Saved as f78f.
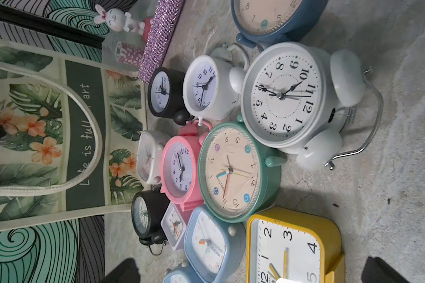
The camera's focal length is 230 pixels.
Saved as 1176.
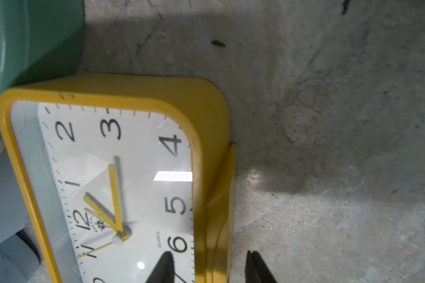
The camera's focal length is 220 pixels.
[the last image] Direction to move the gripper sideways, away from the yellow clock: right.
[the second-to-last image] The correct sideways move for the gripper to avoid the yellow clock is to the left.
